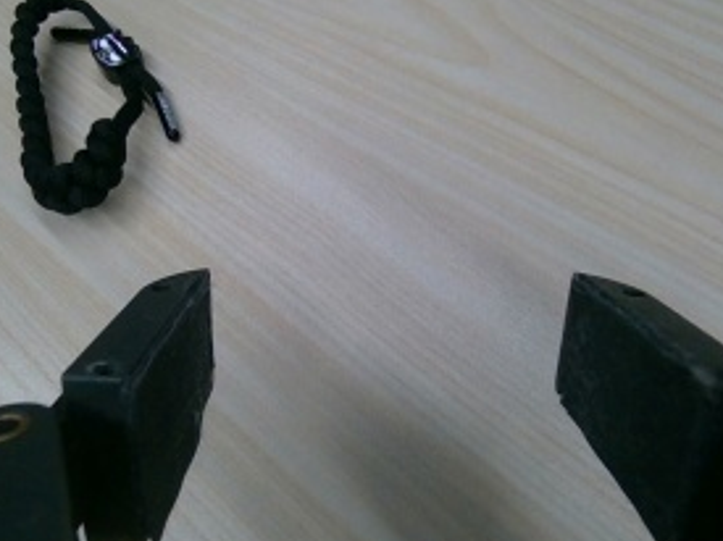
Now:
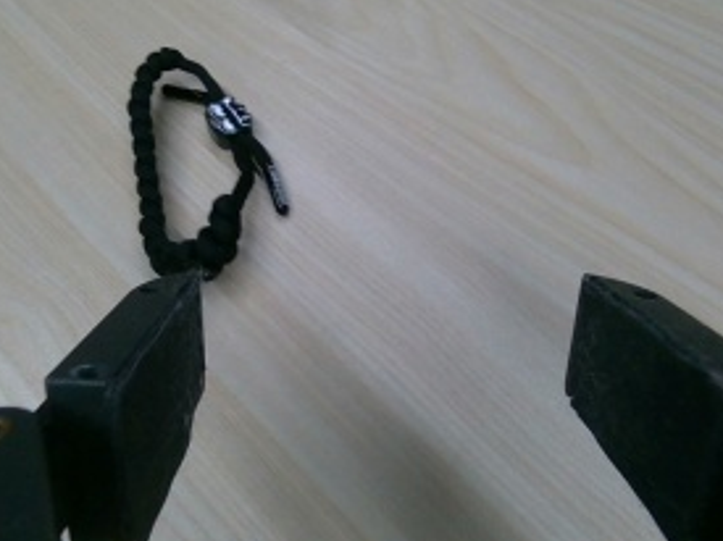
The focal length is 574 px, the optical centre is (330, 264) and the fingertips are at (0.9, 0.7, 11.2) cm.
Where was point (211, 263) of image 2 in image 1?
[94, 189]
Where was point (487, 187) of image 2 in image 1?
[384, 96]
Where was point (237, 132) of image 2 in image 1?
[124, 63]
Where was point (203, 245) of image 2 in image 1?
[82, 168]
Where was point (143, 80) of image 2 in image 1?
[23, 18]
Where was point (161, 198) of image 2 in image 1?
[49, 135]
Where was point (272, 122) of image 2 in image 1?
[163, 53]
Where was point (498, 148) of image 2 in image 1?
[394, 58]
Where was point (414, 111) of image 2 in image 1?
[308, 30]
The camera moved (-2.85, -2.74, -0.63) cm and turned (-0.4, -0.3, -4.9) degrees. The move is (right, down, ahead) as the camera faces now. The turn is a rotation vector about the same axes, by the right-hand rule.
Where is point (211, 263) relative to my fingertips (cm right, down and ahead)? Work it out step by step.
Match in image 1: (94, 189)
Lens distortion: small
With the camera's turn undone = (94, 189) rotated by (0.4, 0.3, 4.9) degrees = (105, 165)
Disparity in x = 105 - 211 = -106 px
Pixels from centre = 105 - 330 = -225 px
Depth = (focal length × move right - pixels from centre × move ahead) / disparity = (574 × (-2.85) - (-225) × (-0.63)) / (-106) = (-1635.9 - 141.75) / (-106) = -1777.65 / (-106) = 16.8 cm
Right of the camera = (x - centre x) × depth / focal length = (211 - 330) × 16.8 / 574 = -3.5 cm
Down from the camera = (y - centre y) × depth / focal length = (263 - 264) × 16.8 / 574 = 0.0 cm
Offset = (right, down, depth) - fingertips = (-3.5, 0.0, 16.8) - (0.9, 0.7, 11.2) = (-4.4, -0.7, 5.6) cm
If I closed now, would that point be between the fingertips? no
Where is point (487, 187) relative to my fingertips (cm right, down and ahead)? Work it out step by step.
Match in image 1: (384, 96)
Lens distortion: small
With the camera's turn undone = (384, 96) rotated by (0.4, 0.3, 4.9) degrees = (402, 97)
Disparity in y = 97 - 187 = -90 px
Pixels from centre = 97 - 264 = -167 px
Depth = (focal length × move down - pixels from centre × move ahead) / disparity = (574 × (-2.74) - (-167) × (-0.63)) / (-90) = (-1572.76 - 105.21) / (-90) = -1677.97 / (-90) = 18.6 cm
Right of the camera = (x - centre x) × depth / focal length = (487 - 330) × 18.6 / 574 = 5.1 cm
Down from the camera = (y - centre y) × depth / focal length = (187 - 264) × 18.6 / 574 = -2.5 cm
Offset = (right, down, depth) - fingertips = (5.1, -2.5, 18.6) - (0.9, 0.7, 11.2) = (4.2, -3.2, 7.4) cm
If I closed now, would that point be between the fingertips? no
